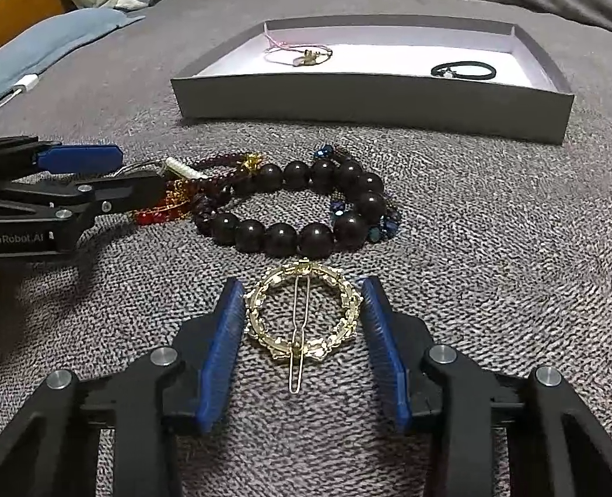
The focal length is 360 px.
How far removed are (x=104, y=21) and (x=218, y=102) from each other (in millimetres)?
707

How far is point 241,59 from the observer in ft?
1.096

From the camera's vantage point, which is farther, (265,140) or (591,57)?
(591,57)

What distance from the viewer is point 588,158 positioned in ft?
0.561

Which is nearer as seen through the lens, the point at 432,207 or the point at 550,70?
the point at 432,207

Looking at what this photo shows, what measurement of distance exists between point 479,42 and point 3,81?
83.2cm

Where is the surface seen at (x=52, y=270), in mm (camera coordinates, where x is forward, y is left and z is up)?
(154, 131, -16)

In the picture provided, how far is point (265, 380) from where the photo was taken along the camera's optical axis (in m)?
0.114

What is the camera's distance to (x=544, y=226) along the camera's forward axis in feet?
0.462

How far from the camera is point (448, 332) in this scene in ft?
0.372

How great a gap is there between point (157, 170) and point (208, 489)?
18.9cm

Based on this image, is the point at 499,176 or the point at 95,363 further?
the point at 499,176

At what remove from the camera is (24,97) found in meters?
0.444

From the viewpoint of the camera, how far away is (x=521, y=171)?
0.562ft

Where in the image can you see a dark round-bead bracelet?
(298, 204)

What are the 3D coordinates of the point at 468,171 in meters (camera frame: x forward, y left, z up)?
(0.177, -0.088, 0.039)

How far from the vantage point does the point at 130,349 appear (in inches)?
4.84

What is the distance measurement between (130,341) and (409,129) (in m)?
0.194
